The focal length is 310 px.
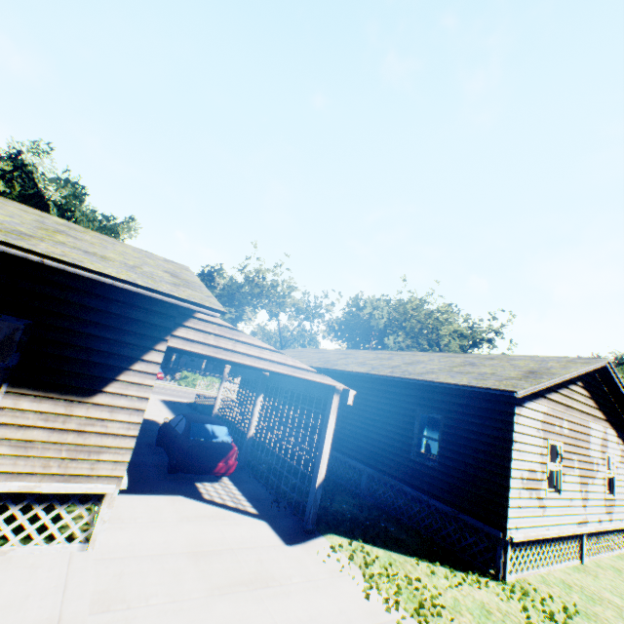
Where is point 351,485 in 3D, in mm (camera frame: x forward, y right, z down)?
(13031, 1649, 7228)

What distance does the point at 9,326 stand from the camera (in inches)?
488

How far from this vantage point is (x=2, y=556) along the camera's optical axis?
15.9 feet

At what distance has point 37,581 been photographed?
4512mm

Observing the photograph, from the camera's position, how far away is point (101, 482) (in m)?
5.55

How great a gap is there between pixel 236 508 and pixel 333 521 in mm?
2831

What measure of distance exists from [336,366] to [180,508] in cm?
811

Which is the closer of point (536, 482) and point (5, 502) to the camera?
point (5, 502)

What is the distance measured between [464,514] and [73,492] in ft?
30.6

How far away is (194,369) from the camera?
57.2 meters

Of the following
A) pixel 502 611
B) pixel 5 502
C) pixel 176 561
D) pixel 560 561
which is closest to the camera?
pixel 5 502

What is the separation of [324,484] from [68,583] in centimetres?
915

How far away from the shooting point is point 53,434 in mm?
5246

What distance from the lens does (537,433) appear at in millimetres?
9047

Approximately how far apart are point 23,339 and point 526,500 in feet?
39.3

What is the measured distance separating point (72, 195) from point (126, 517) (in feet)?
255

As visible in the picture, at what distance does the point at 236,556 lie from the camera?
6.22 metres

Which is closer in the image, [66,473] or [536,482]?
[66,473]

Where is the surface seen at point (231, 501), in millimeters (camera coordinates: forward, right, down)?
(8727, -2250, 5304)

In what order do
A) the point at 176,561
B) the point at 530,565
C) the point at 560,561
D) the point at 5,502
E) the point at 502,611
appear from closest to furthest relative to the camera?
the point at 5,502, the point at 176,561, the point at 502,611, the point at 530,565, the point at 560,561

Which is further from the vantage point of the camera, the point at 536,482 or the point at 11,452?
the point at 536,482

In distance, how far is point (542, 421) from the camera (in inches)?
365

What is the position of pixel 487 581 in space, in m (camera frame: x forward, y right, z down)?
(7.44, 4.20, 6.43)
